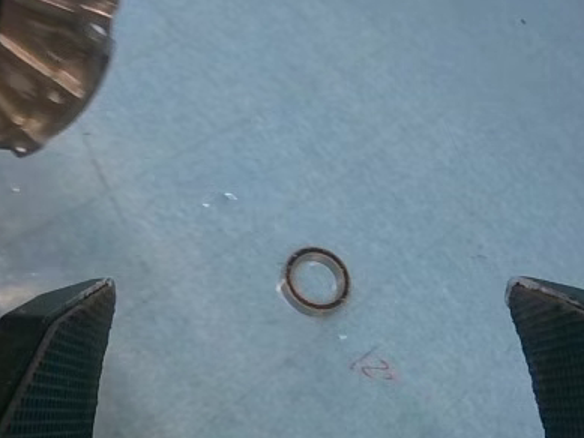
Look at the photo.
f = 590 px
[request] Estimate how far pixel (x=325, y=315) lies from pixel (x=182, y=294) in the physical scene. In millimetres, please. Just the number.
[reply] 48
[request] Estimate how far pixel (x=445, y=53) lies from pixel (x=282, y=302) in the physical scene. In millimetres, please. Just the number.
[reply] 166
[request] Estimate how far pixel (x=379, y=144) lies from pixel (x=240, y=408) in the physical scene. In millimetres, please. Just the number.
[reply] 125
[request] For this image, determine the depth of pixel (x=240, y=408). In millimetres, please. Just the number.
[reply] 173
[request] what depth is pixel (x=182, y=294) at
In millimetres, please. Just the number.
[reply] 185
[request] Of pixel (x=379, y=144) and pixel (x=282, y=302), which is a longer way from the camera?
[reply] pixel (x=379, y=144)
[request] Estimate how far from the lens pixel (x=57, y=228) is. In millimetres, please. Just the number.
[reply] 182
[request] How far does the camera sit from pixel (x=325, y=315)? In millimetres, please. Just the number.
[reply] 197
